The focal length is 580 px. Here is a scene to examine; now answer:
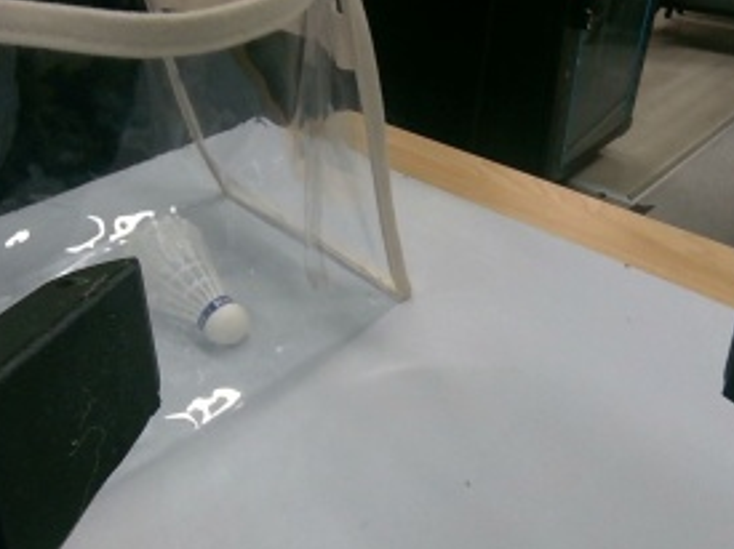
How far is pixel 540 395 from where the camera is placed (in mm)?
298

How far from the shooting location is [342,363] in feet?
1.07

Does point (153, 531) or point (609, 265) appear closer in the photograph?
point (153, 531)

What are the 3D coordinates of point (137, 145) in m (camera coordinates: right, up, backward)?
(-0.187, 0.106, -0.489)

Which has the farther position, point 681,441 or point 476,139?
point 476,139

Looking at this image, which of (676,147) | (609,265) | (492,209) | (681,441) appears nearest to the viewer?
(681,441)

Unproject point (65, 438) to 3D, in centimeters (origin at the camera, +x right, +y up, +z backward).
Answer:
(-3.6, -2.0, -7.1)

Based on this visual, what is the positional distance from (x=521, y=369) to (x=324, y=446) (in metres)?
0.11

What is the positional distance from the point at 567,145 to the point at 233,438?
153.8 centimetres

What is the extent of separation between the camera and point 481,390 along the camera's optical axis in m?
0.30

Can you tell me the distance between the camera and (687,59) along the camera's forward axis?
267.9 centimetres

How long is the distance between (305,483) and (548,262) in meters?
0.22

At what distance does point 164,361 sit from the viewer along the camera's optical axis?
0.34 m

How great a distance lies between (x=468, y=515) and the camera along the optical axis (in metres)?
0.25

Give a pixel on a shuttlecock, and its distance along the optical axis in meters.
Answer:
(185,278), 0.344 meters

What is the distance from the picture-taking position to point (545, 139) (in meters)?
1.51

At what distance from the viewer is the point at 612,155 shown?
1950 millimetres

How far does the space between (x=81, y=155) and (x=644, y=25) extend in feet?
5.90
